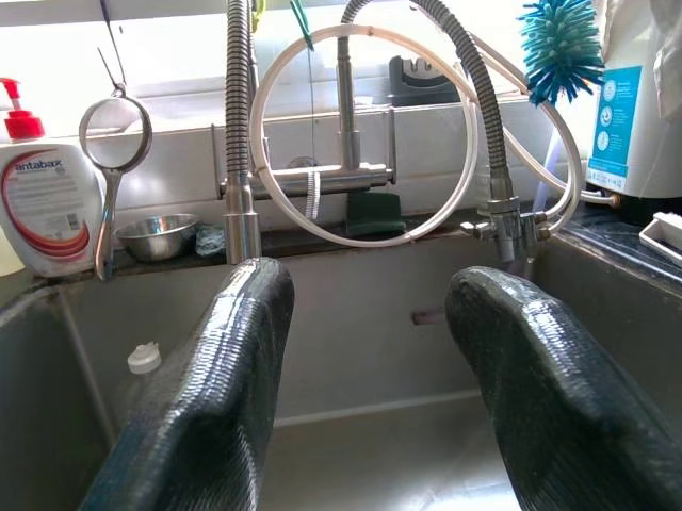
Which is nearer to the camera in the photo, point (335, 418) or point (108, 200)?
point (108, 200)

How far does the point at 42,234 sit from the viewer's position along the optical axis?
0.42m

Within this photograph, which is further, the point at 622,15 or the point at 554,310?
the point at 622,15

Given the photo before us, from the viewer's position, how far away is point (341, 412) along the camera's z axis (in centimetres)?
54.0

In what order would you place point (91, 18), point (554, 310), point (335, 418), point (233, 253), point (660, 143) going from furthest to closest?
point (335, 418)
point (91, 18)
point (660, 143)
point (233, 253)
point (554, 310)

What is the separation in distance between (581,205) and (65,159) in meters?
0.56

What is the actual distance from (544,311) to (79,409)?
20.72 inches

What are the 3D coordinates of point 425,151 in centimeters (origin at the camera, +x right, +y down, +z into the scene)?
(9.5, -12.0, 50.6)

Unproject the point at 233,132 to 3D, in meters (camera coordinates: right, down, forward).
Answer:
(-0.072, -0.077, 0.273)

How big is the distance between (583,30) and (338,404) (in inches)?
18.21

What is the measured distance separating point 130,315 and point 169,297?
4.8cm

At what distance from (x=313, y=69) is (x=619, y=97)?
0.32m

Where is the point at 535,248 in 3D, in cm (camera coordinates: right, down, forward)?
(16.4, -0.3, 36.8)

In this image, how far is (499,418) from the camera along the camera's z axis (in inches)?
3.16

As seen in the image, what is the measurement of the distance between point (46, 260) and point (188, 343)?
45.8 cm

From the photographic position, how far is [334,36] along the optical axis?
1.374 ft

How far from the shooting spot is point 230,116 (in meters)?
0.27

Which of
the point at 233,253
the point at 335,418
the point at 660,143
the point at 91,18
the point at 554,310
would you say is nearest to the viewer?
the point at 554,310

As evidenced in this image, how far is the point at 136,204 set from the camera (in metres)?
0.47

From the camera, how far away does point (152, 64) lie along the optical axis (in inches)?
19.42

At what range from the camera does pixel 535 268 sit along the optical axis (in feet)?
1.58

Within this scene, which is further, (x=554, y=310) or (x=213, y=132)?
(x=213, y=132)

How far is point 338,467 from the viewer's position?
0.47 meters
